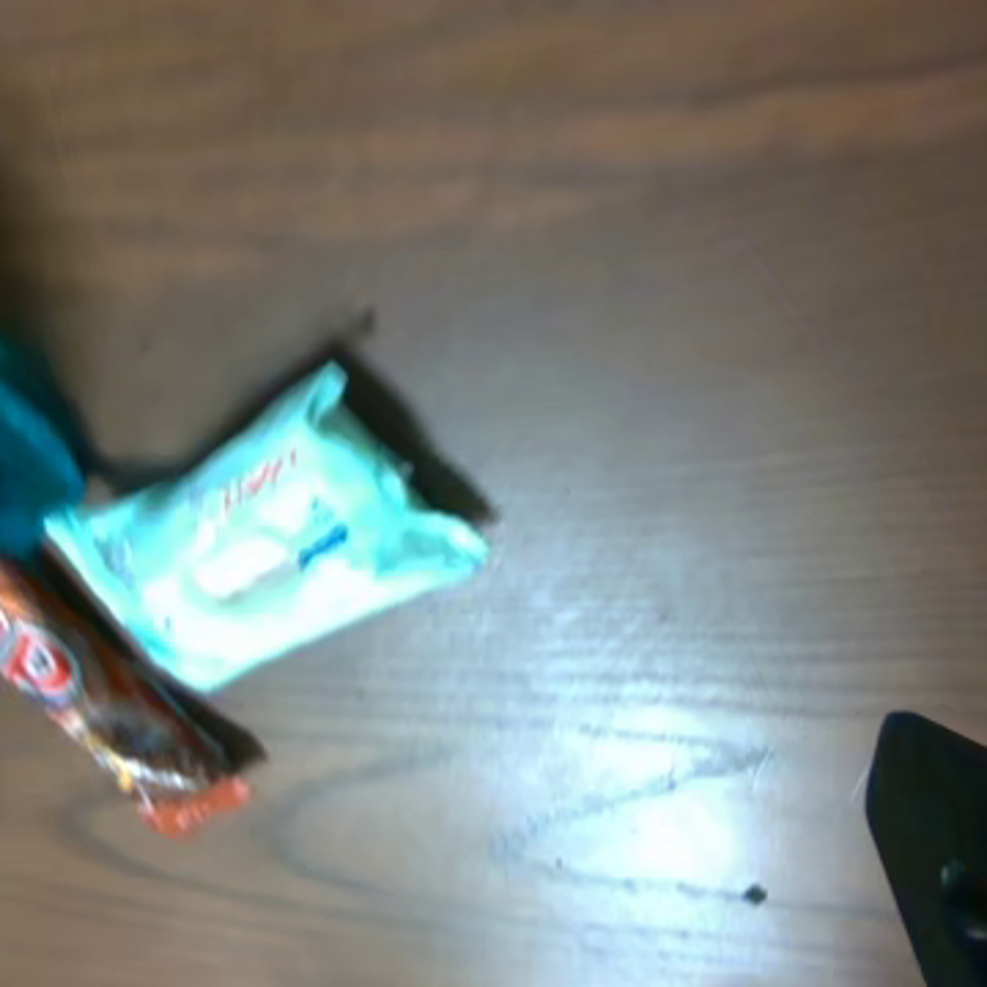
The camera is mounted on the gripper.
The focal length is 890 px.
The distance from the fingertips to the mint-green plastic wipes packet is 185 mm.
